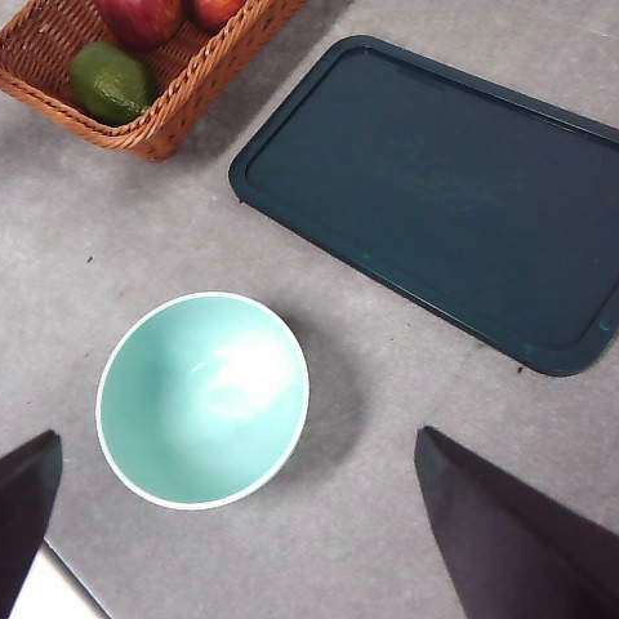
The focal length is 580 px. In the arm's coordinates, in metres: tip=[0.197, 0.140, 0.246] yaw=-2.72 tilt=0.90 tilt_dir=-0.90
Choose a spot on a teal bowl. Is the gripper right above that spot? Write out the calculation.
Teal bowl: pixel (204, 392)
Going straight down, the gripper lands at: (356, 555)
Gap right in the picture ≈ -0.086 m
Gap up in the picture ≈ 0.096 m
Picture right, in the arm's axes = (cos(yaw), sin(yaw)) = (cos(-2.72), sin(-2.72)) = (-0.912, -0.409)
Picture up, in the arm's axes = (-sin(yaw), cos(yaw)) = (0.409, -0.912)
Move = gap right · picture right + gap up · picture up = -0.086 · (-0.912, -0.409) + 0.096 · (0.409, -0.912) = (0.118, -0.052) m
Target = tip + move = (0.197, 0.140) + (0.118, -0.052) = (0.315, 0.088) m
Distance to move = √(0.118² + (-0.052)²) = 0.129 m
Lined up (within 0.02 m)? 0.129 ≥ 0.02, so no
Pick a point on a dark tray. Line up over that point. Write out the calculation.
Dark tray: pixel (484, 200)
Going straight down, the gripper lands at: (356, 555)
Gap right in the picture ≈ 0.100 m
Gap up in the picture ≈ 0.207 m
Picture right, in the arm's axes = (cos(yaw), sin(yaw)) = (cos(-2.72), sin(-2.72)) = (-0.912, -0.409)
Picture up, in the arm's axes = (-sin(yaw), cos(yaw)) = (0.409, -0.912)
Move = gap right · picture right + gap up · picture up = 0.100 · (-0.912, -0.409) + 0.207 · (0.409, -0.912) = (-0.007, -0.230) m
Target = tip + move = (0.197, 0.140) + (-0.007, -0.230) = (0.190, -0.090) m
Distance to move = √((-0.007)² + (-0.230)²) = 0.230 m
Lined up already (within 0.02 m)? 0.230 ≥ 0.02, so no
